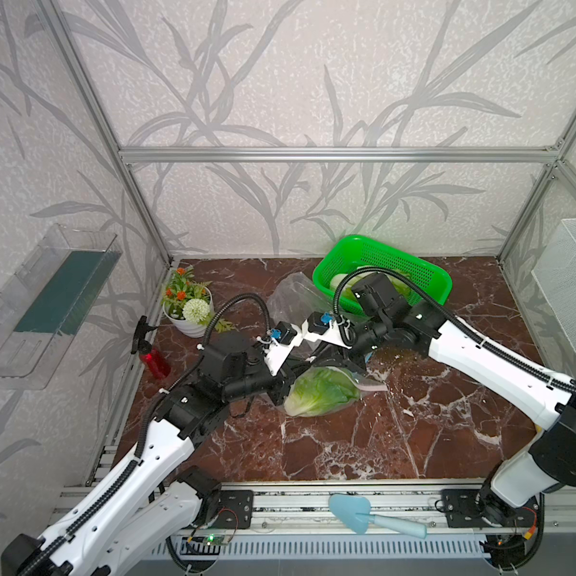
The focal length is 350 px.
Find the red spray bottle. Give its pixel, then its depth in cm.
(159, 367), 91.6 cm
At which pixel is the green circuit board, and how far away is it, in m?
(208, 540), 0.716 m
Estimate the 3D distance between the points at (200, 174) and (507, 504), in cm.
106.5
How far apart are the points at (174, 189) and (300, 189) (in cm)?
38.1
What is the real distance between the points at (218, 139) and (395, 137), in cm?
47.4
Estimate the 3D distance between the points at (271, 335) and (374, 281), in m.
0.195
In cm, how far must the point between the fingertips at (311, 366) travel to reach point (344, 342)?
12.7
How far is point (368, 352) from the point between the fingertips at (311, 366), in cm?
13.1
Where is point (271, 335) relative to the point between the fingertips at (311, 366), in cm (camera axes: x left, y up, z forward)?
6.4, 7.8, -11.2
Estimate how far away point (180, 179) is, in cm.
103.1
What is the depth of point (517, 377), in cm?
46.5
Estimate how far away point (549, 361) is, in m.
1.030
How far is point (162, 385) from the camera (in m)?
0.933
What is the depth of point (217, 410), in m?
0.535
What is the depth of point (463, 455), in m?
0.824
